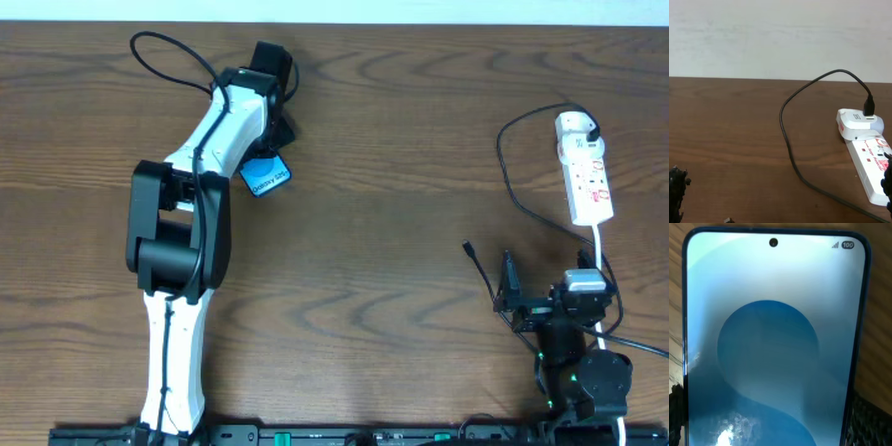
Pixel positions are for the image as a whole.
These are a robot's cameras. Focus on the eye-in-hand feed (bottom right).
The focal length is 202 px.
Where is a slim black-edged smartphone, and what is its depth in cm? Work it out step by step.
Position in the image: (770, 334)
Edges: (683, 336), (858, 336)
Span in the image = 858 - 683 = 175 px
Real span: about 7.5 cm
Depth = focal length * real span / span in the image = 202 * 7.5 / 175 = 8.7 cm
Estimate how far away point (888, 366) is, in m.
0.090
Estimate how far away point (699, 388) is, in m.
0.091
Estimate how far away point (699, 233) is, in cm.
8.0
